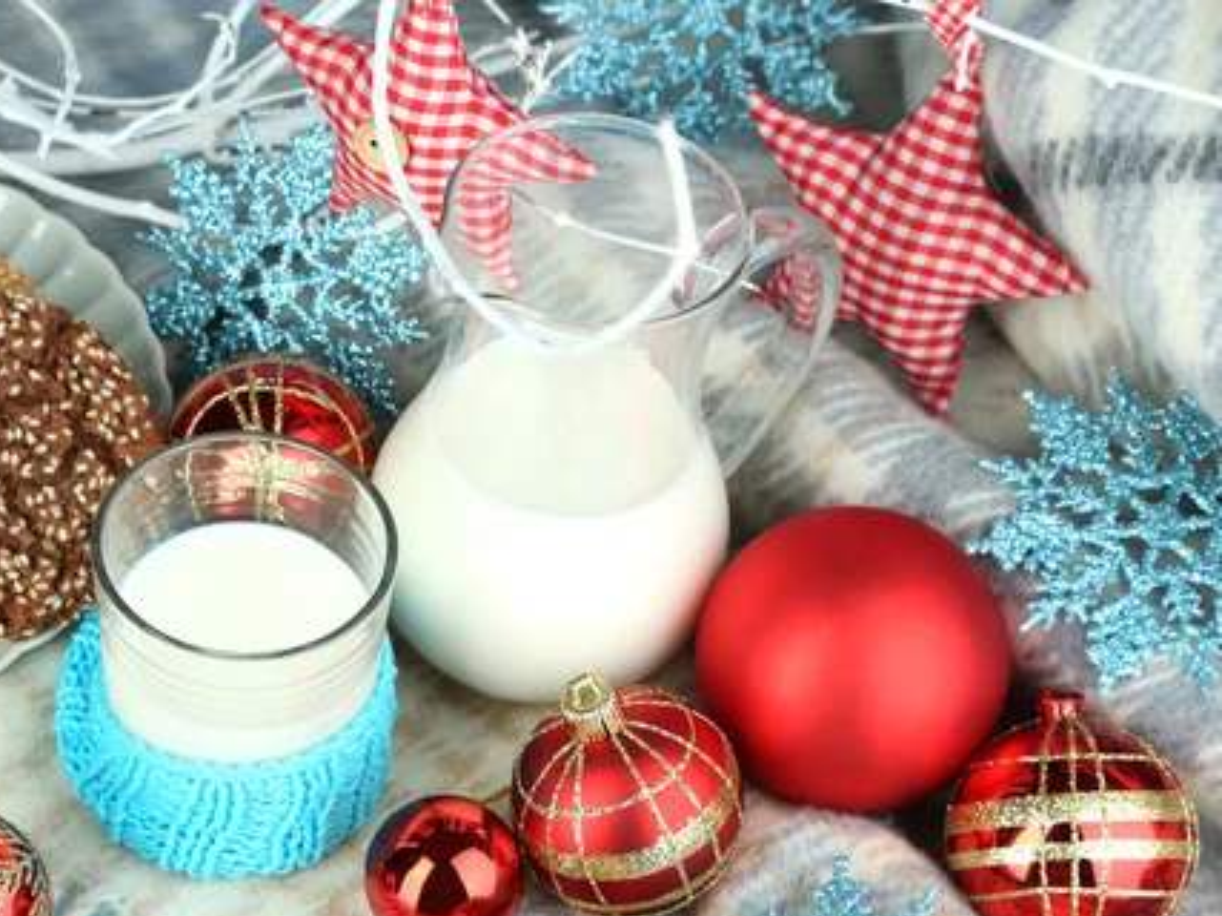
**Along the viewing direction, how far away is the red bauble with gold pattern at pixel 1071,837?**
29.0 inches

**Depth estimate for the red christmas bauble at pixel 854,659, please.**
29.7 inches

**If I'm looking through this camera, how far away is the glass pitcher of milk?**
30.1 inches

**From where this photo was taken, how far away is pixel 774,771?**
30.7 inches

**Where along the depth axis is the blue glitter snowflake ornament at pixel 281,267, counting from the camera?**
33.3 inches

